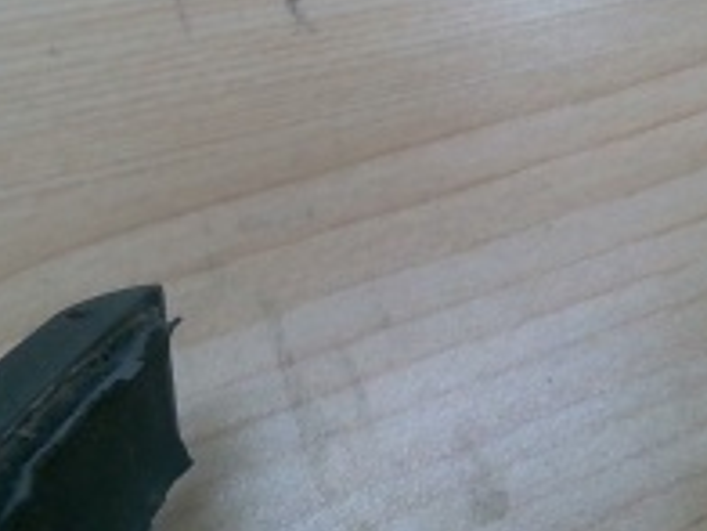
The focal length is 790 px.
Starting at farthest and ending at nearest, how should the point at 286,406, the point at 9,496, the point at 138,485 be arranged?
the point at 286,406 > the point at 138,485 > the point at 9,496

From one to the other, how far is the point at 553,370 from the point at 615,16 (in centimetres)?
7.9

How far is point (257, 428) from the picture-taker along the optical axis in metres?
0.116

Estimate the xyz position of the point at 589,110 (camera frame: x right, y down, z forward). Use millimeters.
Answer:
(44, -29, 144)

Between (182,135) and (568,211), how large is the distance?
2.70 inches

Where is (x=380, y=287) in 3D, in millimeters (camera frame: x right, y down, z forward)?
(5, 4, 126)

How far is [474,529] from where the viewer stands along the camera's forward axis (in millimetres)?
108

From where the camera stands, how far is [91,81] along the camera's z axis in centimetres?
14.6

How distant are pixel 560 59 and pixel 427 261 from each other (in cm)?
5.3

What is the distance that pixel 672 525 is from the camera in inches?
4.24

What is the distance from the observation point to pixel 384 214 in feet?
0.434

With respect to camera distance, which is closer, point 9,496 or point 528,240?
point 9,496

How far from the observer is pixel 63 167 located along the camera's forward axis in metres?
0.138

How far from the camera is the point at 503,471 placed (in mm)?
112

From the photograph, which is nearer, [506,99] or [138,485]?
[138,485]

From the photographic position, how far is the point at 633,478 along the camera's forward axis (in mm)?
111

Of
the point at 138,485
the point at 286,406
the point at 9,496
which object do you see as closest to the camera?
the point at 9,496

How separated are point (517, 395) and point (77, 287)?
70 mm

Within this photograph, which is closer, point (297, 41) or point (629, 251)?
point (629, 251)

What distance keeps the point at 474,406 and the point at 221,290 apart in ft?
0.143

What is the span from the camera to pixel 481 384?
118mm

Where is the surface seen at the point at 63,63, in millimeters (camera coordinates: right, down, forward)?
(-52, -37, 148)

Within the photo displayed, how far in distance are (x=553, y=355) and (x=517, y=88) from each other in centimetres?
5.4
